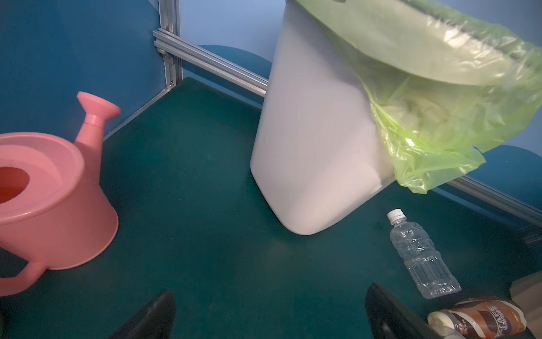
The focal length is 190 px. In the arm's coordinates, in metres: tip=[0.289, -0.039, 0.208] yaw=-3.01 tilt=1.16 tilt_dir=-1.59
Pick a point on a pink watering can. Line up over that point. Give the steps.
Pink watering can: pixel (59, 219)
Spot straight below the gripper: (216, 325)
Offset right in the image ≈ -0.163 m
Offset up in the image ≈ 0.067 m
Image right, in the arm's axes = (cos(yaw), sin(yaw)) = (cos(-3.01), sin(-3.01)) = (-0.991, -0.131)
Image up, in the arm's axes = (-sin(yaw), cos(yaw)) = (0.131, -0.991)
Move = offset right × image right + offset up × image up = -0.163 × (-0.991, -0.131) + 0.067 × (0.131, -0.991) = (0.170, -0.045) m
New position = tip + move = (0.289, -0.039) + (0.170, -0.045) = (0.459, -0.084) m
Length of the move = √(0.170² + (-0.045)²) = 0.176 m
Lined up already (within 0.02 m)? 0.176 ≥ 0.02, so no
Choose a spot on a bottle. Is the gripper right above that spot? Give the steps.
Bottle: pixel (435, 281)
Spot straight below the gripper: (216, 325)
Offset right in the image ≈ 0.360 m
Offset up in the image ≈ 0.058 m
Image right, in the arm's axes = (cos(yaw), sin(yaw)) = (cos(-3.01), sin(-3.01)) = (-0.991, -0.131)
Image up, in the arm's axes = (-sin(yaw), cos(yaw)) = (0.131, -0.991)
Move = offset right × image right + offset up × image up = 0.360 × (-0.991, -0.131) + 0.058 × (0.131, -0.991) = (-0.349, -0.105) m
New position = tip + move = (0.289, -0.039) + (-0.349, -0.105) = (-0.060, -0.144) m
Length of the move = √((-0.349)² + (-0.105)²) = 0.364 m
Lined up (within 0.02 m)? 0.364 ≥ 0.02, so no
